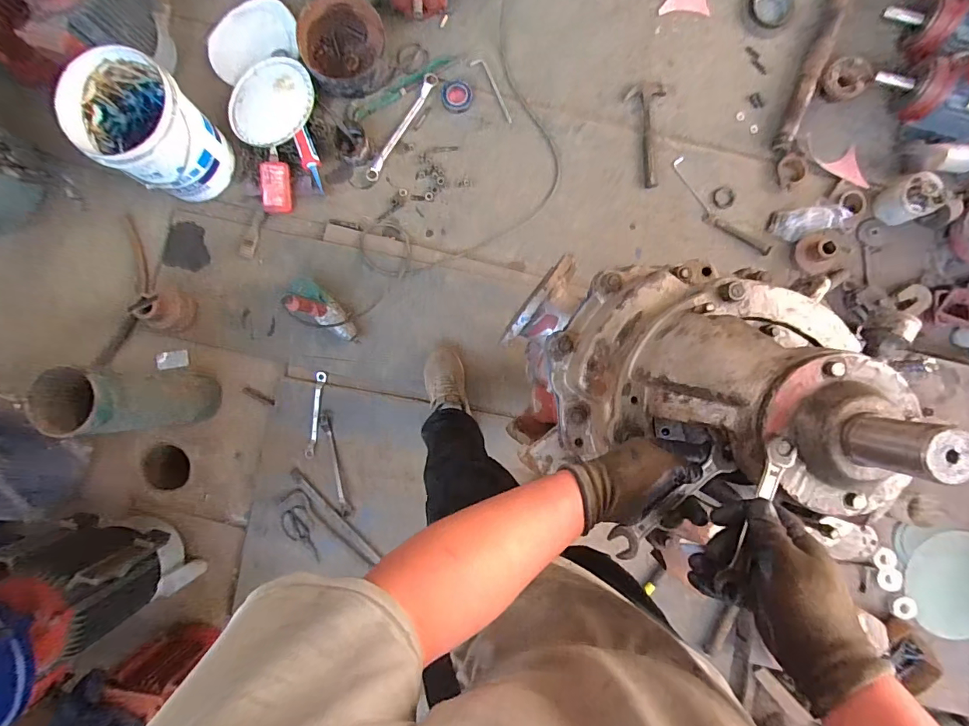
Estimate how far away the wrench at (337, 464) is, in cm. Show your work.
Edges: (323, 411), (348, 515)
Actual size parallel to the image plane ≈ 32.7 cm
Apparent size = √((348 − 323)² + (515 − 411)²) = 107 px
Focal length ≈ 440 px
Distance from the camera = focal length × actual size ÷ apparent size = 440 × 32.7 ÷ 107 = 134.5 cm
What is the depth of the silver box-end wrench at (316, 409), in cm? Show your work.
Edges: (322, 371), (311, 457)
Actual size parallel to the image plane ≈ 26.9 cm
Apparent size = √((322 − 311)² + (457 − 371)²) = 87 px
Distance from the camera = focal length × actual size ÷ apparent size = 440 × 26.9 ÷ 87 = 136.0 cm
